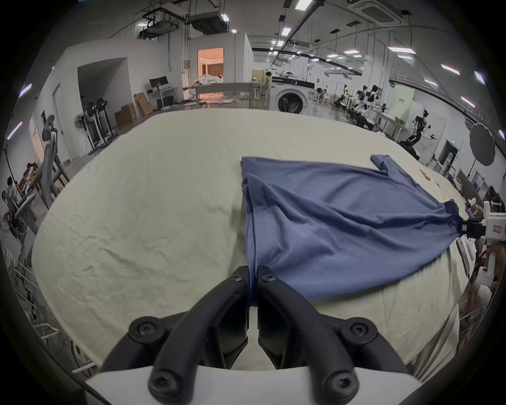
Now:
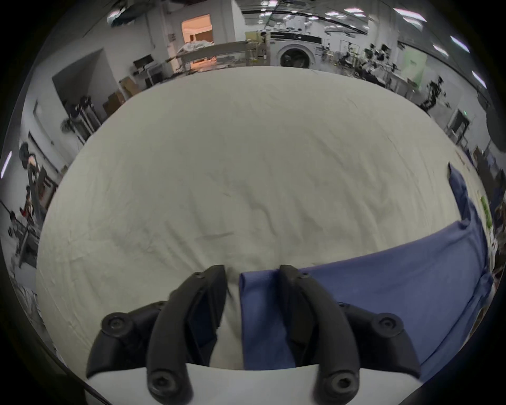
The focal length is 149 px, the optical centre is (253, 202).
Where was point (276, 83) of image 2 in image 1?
[270, 125]
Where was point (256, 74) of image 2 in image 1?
[257, 116]
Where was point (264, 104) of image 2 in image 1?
[260, 138]
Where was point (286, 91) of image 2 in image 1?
[275, 131]
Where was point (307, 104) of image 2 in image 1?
[286, 139]
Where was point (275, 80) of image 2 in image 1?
[270, 122]
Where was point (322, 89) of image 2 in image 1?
[300, 130]
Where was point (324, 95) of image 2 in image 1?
[300, 134]
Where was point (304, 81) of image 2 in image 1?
[289, 124]
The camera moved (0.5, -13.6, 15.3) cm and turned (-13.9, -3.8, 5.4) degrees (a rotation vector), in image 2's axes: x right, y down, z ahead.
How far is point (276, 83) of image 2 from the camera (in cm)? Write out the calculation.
Same point in image 1: (270, 125)
Lens distortion: too large to triangulate
Estimated depth ~ 33.8 cm
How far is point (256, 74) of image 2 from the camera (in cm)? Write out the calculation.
Same point in image 1: (257, 116)
Lens distortion: too large to triangulate
Estimated depth ~ 40.7 cm
